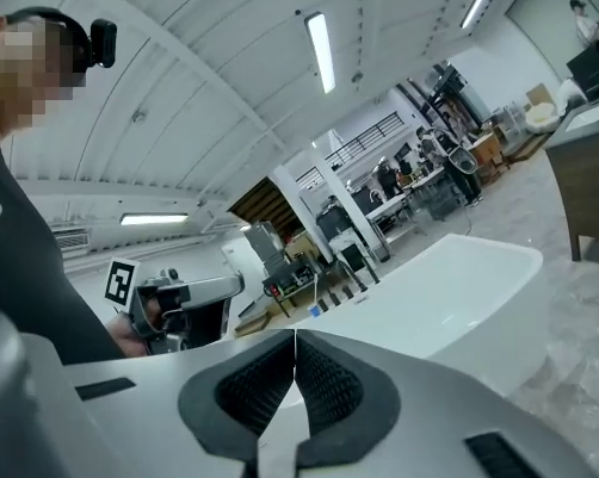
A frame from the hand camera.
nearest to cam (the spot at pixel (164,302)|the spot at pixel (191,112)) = spot at pixel (164,302)
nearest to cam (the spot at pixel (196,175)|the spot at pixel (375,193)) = spot at pixel (196,175)
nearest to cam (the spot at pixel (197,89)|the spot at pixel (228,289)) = spot at pixel (228,289)
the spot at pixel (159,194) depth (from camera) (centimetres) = 218
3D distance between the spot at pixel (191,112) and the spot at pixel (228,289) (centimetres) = 231
